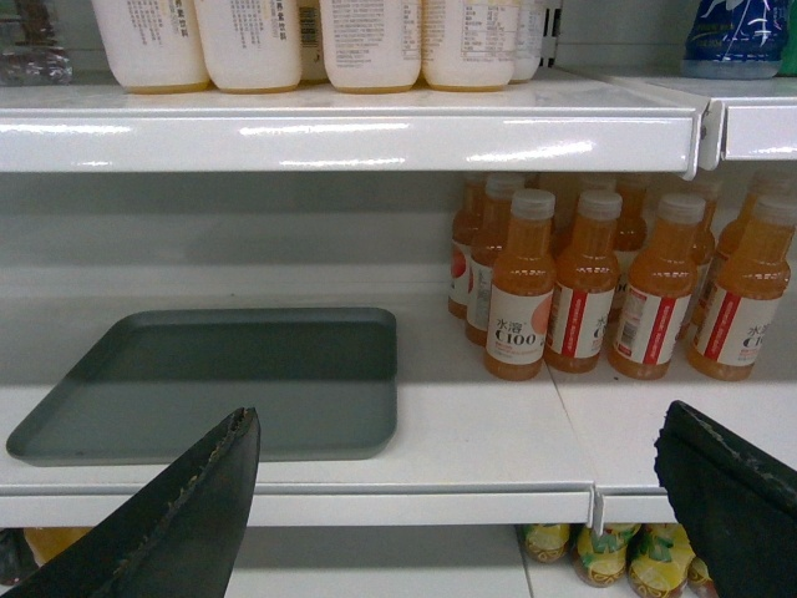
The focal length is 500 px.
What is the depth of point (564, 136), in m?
0.272
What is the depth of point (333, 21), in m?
0.301
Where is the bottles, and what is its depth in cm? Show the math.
Pixel: (598, 287)
Opposite edges: (573, 372), (599, 187)
Span in pixels = sqrt((599 - 573)^2 + (372 - 187)^2) = 187 px
True span ≈ 19.5 cm
Distance from the camera = focal length * true span / span in pixels = 500 * 19.5 / 187 = 52.1 cm
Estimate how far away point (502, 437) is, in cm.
45.8
